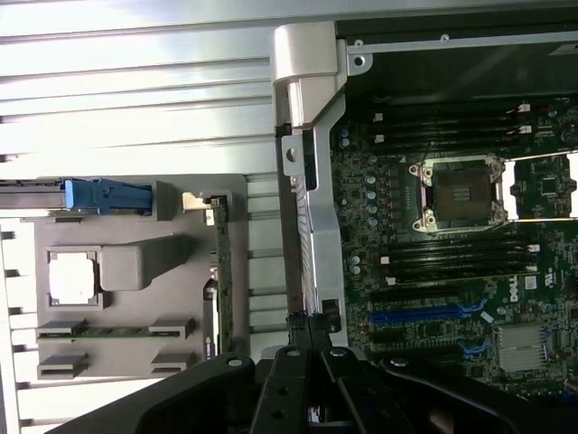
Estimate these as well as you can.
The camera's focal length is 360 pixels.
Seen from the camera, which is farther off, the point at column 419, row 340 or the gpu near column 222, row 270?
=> The point at column 419, row 340.
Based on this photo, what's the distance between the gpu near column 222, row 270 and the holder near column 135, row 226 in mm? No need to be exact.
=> 124 millimetres.
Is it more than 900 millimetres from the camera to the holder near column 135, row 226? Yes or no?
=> No.
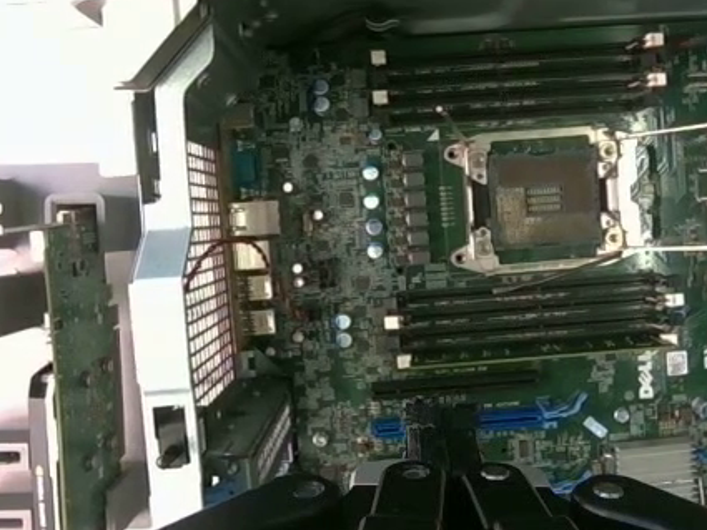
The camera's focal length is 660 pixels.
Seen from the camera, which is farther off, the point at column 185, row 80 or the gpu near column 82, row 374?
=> The gpu near column 82, row 374.
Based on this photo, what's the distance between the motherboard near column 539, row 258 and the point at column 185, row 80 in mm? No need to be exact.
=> 208 millimetres.
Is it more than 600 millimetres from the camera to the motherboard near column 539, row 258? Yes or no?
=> No.
